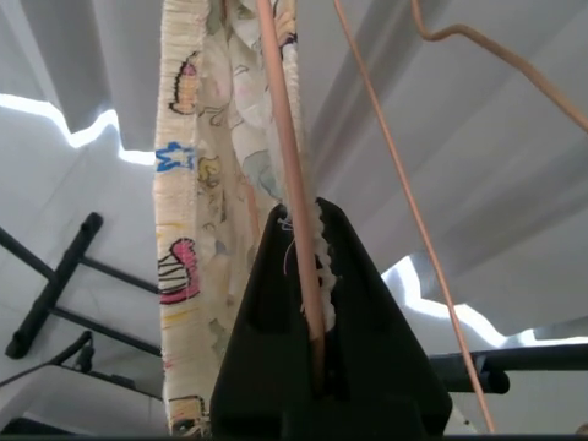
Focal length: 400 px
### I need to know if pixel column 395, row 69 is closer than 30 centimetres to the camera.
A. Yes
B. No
B. No

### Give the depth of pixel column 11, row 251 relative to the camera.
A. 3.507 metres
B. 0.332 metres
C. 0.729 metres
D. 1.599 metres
C. 0.729 metres

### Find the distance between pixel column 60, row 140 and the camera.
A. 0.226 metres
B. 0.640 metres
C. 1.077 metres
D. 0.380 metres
C. 1.077 metres

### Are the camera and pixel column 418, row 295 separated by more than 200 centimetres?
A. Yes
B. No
B. No

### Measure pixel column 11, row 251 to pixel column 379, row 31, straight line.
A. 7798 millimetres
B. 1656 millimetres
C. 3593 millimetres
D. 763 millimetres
D. 763 millimetres

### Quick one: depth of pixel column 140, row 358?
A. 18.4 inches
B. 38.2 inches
B. 38.2 inches

